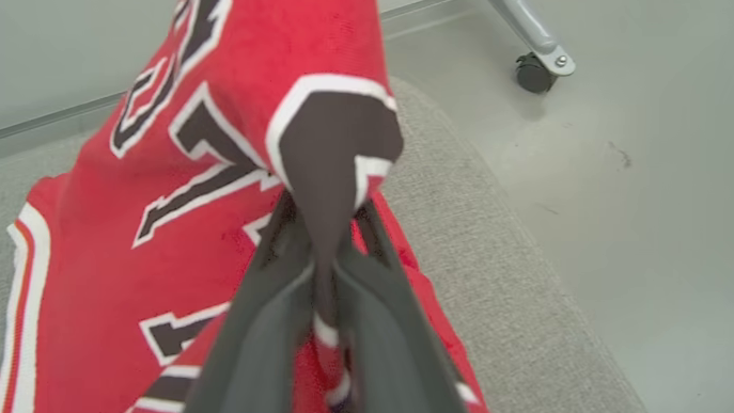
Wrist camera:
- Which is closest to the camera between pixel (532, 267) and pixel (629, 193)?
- Pixel (532, 267)
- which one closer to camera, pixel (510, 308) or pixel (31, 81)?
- Pixel (510, 308)
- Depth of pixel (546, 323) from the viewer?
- About 30.5 cm
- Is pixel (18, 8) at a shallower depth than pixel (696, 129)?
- Yes
